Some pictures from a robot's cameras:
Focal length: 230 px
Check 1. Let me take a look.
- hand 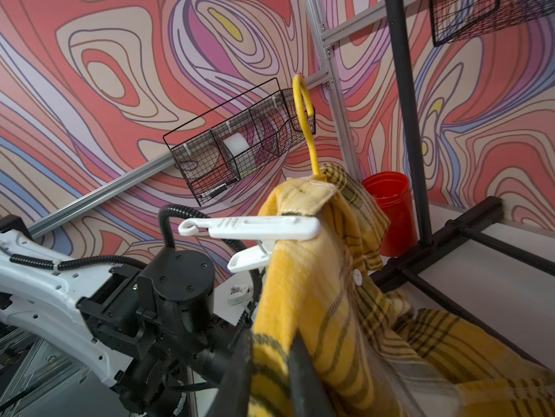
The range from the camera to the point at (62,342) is 33.4 cm.
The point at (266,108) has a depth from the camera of 68.6 cm.
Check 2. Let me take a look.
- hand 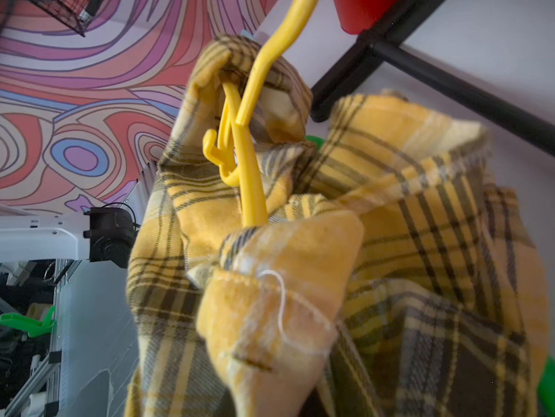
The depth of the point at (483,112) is 23.3 cm.
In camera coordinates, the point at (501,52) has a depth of 26.4 cm.
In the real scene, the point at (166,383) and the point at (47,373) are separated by 91.0 cm, point to point.
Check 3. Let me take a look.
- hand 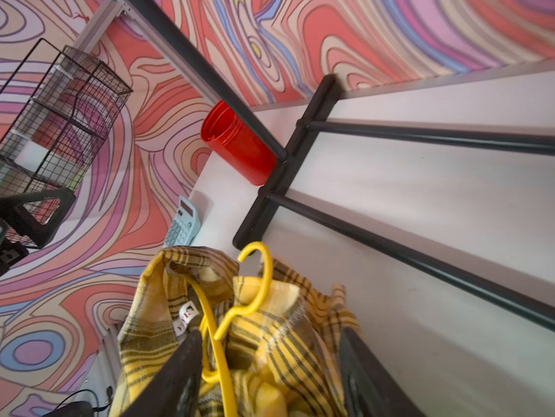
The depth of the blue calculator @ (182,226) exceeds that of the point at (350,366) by 55.3 cm.
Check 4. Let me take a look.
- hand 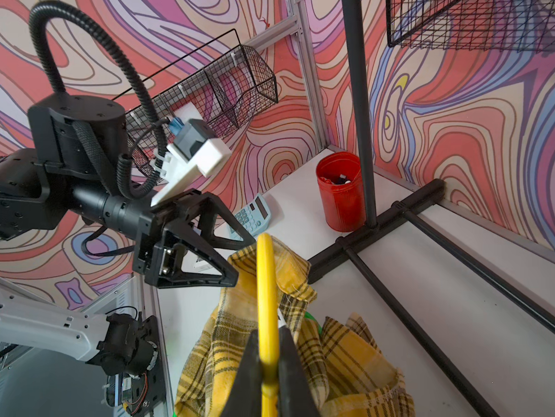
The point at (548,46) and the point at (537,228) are 29.8 cm apart.
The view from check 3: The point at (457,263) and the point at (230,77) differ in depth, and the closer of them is the point at (457,263).
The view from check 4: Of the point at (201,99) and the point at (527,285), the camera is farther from the point at (201,99).
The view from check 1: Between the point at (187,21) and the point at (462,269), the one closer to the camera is the point at (462,269).
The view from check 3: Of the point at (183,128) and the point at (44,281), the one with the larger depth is the point at (183,128).
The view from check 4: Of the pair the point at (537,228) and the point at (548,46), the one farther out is the point at (537,228).
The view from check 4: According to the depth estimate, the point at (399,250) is 52.0 cm from the camera.
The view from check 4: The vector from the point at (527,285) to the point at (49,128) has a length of 69.3 cm.
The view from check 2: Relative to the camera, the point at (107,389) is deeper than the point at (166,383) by 40.2 cm.
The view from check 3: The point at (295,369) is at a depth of 17.3 cm.
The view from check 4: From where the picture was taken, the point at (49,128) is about 20.5 cm away.
